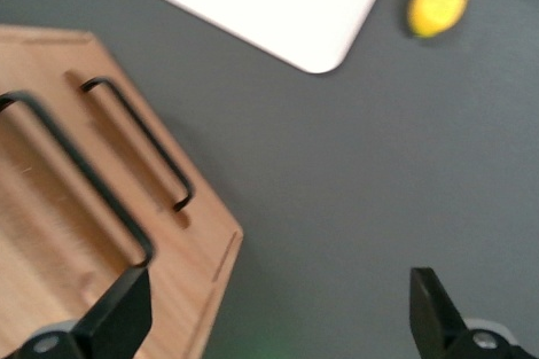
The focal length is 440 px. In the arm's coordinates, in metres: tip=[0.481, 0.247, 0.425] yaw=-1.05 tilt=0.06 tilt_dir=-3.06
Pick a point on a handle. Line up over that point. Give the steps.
Handle: at (106, 80)
Spot straight below the gripper: (306, 103)
Gap right in the image ≈ -0.208 m
Gap up in the image ≈ 0.045 m
Image right, in the arm's axes = (cos(yaw), sin(yaw)) = (cos(-1.05), sin(-1.05)) = (0.498, -0.867)
Image up, in the arm's axes = (-sin(yaw), cos(yaw)) = (0.867, 0.498)
Move = gap right × image right + gap up × image up = -0.208 × (0.498, -0.867) + 0.045 × (0.867, 0.498) = (-0.065, 0.203) m
Target = tip + move = (0.481, 0.247) + (-0.065, 0.203) = (0.416, 0.450) m
Length of the move = √((-0.065)² + 0.203²) = 0.213 m
Already lined up (within 0.02 m)? 0.213 ≥ 0.02, so no
